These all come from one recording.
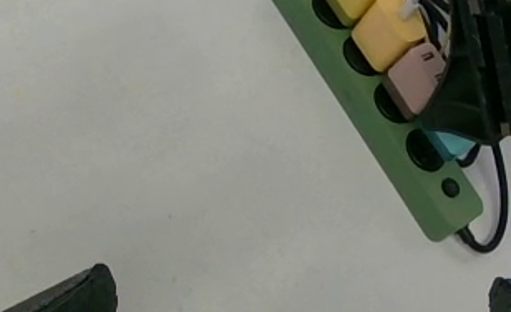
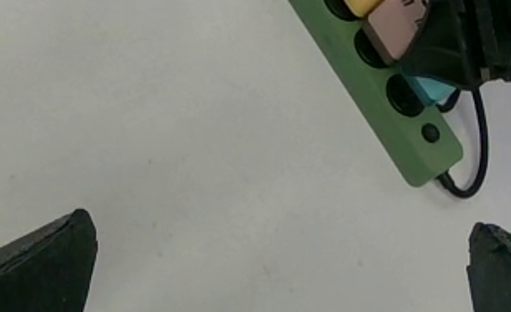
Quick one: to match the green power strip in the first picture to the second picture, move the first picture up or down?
up

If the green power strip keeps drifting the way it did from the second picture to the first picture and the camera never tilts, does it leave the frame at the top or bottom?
bottom

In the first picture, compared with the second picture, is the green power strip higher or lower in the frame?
lower

